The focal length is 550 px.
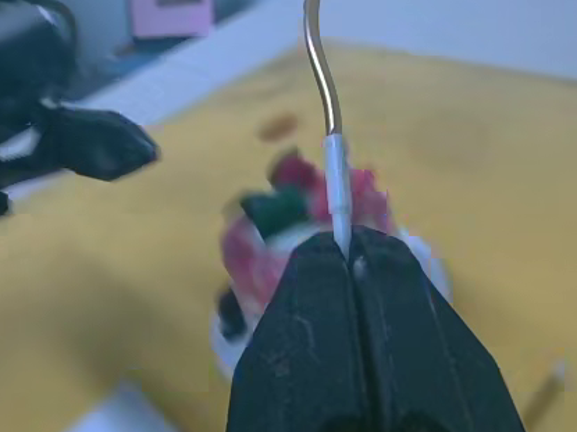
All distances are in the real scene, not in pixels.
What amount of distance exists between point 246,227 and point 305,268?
0.141 metres

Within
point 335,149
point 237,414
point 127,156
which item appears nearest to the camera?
point 237,414

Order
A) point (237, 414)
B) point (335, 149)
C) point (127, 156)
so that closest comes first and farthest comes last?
1. point (237, 414)
2. point (335, 149)
3. point (127, 156)

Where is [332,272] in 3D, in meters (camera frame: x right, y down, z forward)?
(0.006, 0.008, 0.079)

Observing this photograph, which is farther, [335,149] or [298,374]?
[335,149]

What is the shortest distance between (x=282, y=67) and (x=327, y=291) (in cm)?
48.7

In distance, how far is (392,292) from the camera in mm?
73

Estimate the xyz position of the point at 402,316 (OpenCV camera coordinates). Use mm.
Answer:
(15, 13, 70)

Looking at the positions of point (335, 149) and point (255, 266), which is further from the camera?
point (255, 266)

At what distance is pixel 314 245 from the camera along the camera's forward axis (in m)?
0.088

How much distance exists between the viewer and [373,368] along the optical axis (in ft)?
0.216

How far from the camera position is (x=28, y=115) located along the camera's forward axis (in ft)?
0.711

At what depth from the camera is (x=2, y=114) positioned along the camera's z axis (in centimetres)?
20.9

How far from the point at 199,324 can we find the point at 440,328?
9.16 inches

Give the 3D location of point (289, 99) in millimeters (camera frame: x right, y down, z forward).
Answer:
(1, -103, 474)

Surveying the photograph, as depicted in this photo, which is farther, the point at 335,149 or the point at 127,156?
the point at 127,156

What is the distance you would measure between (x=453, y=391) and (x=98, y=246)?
0.347 meters

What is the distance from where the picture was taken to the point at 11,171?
217mm

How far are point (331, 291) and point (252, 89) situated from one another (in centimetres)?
46.1

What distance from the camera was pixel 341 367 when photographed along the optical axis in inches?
2.47

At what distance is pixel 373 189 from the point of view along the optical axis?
0.735 feet

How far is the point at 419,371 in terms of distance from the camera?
0.063 meters
